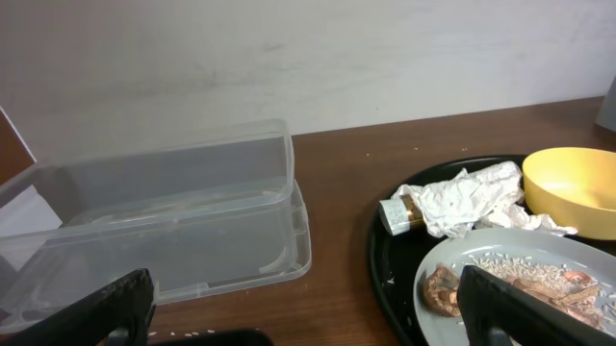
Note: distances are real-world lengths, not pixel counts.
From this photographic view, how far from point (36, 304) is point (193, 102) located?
38.7 cm

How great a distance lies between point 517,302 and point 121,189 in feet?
1.59

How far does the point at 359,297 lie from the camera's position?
28.8cm

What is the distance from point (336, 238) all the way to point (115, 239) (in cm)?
21.8

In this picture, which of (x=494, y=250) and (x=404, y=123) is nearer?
(x=494, y=250)

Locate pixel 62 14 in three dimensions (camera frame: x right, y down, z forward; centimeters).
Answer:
(-40.1, -25.9, 50.2)

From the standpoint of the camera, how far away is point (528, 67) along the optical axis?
22.74 inches

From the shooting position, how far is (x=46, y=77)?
1.802 ft

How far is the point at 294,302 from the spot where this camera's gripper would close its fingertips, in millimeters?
214

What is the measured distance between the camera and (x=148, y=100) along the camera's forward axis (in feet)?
1.90

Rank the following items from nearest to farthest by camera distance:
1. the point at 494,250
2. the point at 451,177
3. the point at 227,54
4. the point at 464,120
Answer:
the point at 494,250 < the point at 451,177 < the point at 227,54 < the point at 464,120

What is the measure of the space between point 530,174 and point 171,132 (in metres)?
0.59

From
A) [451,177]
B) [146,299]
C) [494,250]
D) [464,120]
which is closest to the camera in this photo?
[146,299]

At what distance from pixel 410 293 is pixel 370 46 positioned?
427 mm

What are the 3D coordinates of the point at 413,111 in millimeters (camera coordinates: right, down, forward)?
(205, -125, 613)

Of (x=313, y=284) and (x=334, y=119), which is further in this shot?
(x=334, y=119)

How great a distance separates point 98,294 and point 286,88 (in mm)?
540

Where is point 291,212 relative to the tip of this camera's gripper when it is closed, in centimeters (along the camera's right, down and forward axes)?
(-1.5, 0.0, 18.2)

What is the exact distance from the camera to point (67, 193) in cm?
41.7

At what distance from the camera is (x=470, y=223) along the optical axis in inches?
12.30

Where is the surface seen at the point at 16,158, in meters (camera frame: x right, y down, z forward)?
(-0.560, -0.031, 0.594)

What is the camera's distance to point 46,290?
11.62 inches

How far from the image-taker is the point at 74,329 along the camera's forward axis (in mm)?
64

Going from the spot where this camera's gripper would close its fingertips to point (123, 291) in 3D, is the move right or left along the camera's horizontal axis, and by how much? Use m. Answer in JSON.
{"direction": "left", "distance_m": 0.047}

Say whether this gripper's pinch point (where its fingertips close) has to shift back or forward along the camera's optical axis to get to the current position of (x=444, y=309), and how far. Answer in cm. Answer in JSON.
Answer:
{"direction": "forward", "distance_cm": 14.6}

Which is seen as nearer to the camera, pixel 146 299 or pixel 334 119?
pixel 146 299

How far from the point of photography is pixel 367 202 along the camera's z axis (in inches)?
16.14
